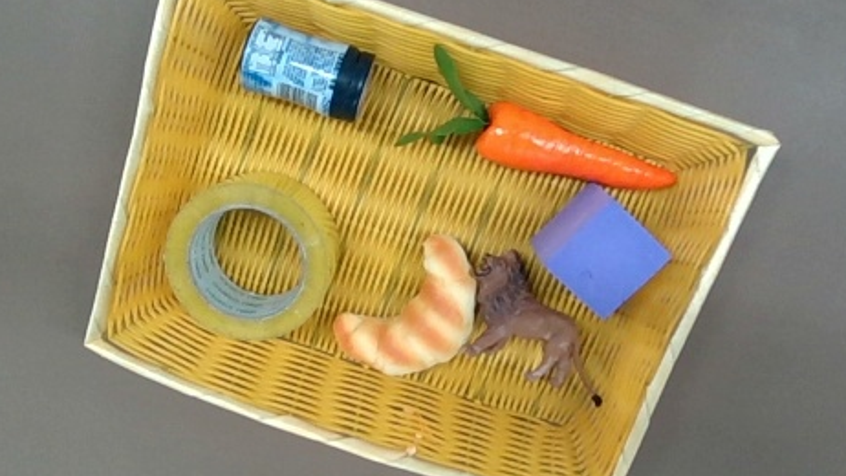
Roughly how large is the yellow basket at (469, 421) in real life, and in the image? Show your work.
True span ≈ 37.9 cm
Opposite edges: (131, 149), (685, 332)
Span in pixels = √((685 - 131)² + (332 - 149)²) = 583 px
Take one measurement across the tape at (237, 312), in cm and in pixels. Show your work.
True span ≈ 10.9 cm
Opposite edges: (225, 184), (283, 334)
Span in pixels = √((283 - 225)² + (334 - 184)²) = 161 px
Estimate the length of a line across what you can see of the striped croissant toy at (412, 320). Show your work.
True span ≈ 10.3 cm
Opposite edges: (364, 363), (470, 271)
Span in pixels = √((470 - 364)² + (363 - 271)²) = 140 px
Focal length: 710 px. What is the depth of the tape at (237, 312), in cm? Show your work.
Depth = focal length × true span / span in pixels = 710 × 10.9 / 161 = 48.1 cm
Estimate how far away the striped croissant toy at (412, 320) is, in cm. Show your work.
Depth = focal length × true span / span in pixels = 710 × 10.3 / 140 = 52.2 cm
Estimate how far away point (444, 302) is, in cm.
50.0
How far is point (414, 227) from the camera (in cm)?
52.1
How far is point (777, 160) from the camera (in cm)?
50.2
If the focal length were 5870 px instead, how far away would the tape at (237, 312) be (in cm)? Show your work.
Depth = focal length × true span / span in pixels = 5870 × 10.9 / 161 = 397.4 cm
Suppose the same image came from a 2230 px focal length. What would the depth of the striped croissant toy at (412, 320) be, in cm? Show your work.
Depth = focal length × true span / span in pixels = 2230 × 10.3 / 140 = 164.1 cm
